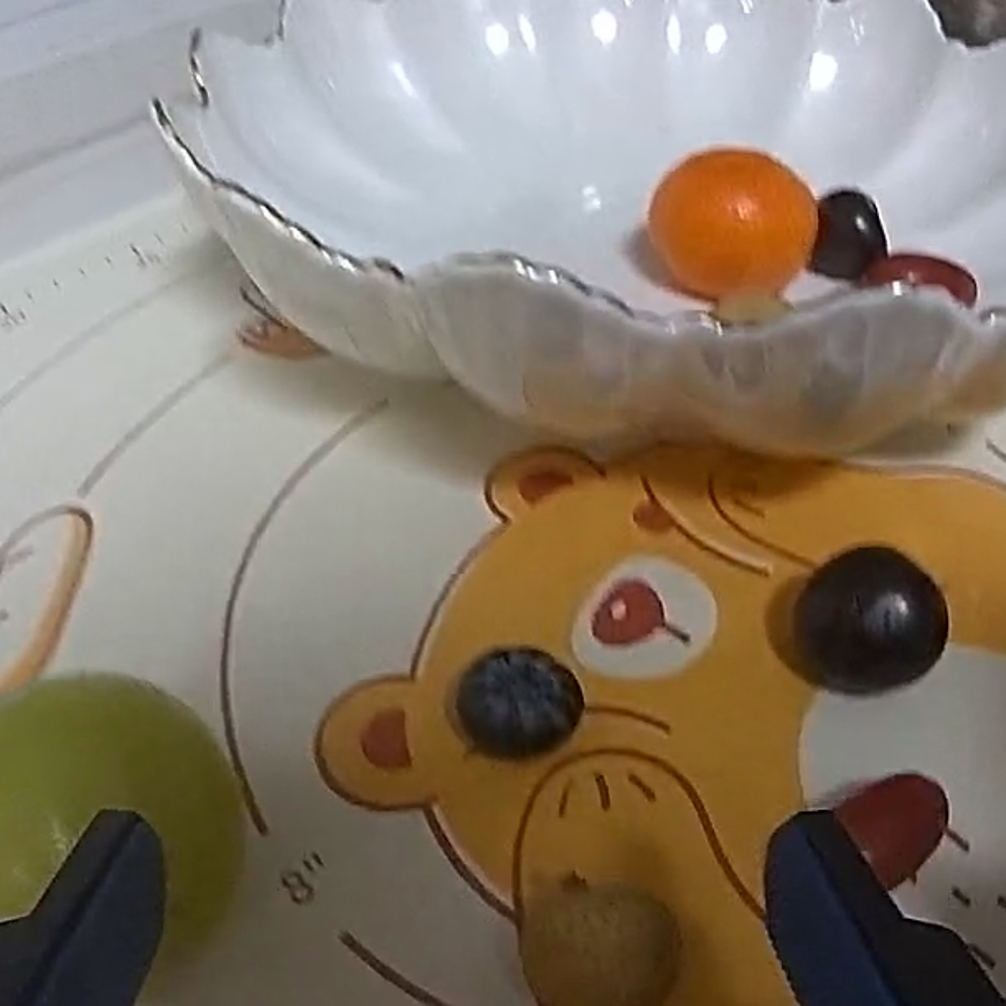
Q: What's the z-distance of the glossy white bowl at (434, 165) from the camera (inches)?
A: 12.7 inches
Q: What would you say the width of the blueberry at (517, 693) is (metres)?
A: 0.022 metres
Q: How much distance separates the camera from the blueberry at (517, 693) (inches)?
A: 6.7 inches
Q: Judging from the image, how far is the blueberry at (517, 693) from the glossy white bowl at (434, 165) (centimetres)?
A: 21.9 centimetres
